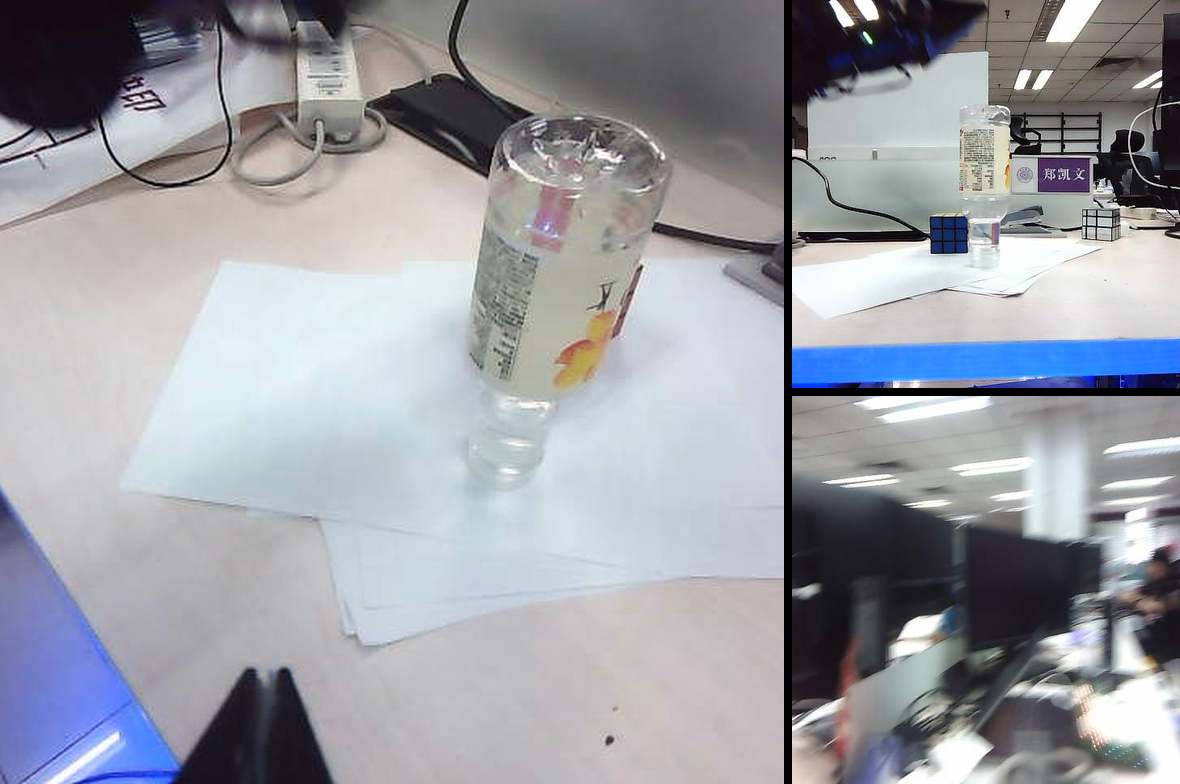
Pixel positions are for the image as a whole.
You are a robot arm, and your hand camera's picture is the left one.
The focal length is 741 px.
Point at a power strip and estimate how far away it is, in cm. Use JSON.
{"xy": [332, 75], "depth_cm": 67.3}
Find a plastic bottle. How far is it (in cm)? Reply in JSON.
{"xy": [555, 276], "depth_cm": 29.1}
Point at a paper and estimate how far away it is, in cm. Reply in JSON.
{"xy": [325, 392], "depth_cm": 47.0}
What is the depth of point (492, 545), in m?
0.396
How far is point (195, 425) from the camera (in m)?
0.454
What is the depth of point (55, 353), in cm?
49.7
